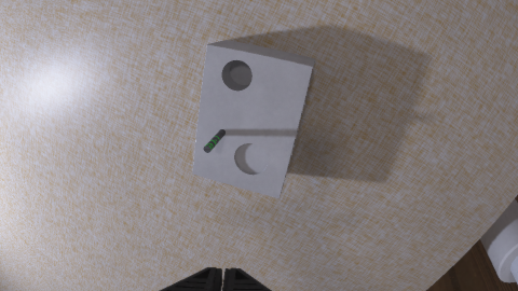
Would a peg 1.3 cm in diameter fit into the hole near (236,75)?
Yes.
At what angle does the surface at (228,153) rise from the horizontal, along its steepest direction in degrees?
1
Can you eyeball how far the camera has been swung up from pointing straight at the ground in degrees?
26
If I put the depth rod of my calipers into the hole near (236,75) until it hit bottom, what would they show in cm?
2.4
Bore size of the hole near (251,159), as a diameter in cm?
3.3
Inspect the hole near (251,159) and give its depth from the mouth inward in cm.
0.5
